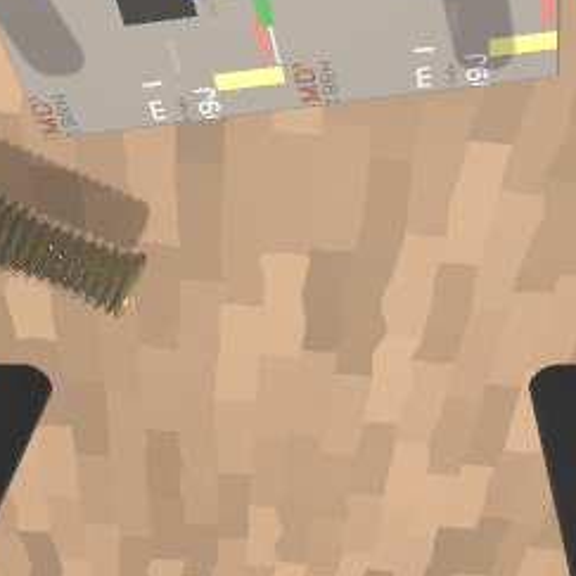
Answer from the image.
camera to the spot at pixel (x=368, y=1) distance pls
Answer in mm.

155

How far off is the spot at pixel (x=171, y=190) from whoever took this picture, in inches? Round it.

9

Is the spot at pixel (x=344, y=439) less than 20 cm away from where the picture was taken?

No

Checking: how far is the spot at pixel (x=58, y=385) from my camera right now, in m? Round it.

0.28

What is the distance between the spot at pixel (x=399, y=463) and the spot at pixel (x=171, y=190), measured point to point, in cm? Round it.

14

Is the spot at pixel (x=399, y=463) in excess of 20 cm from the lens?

Yes

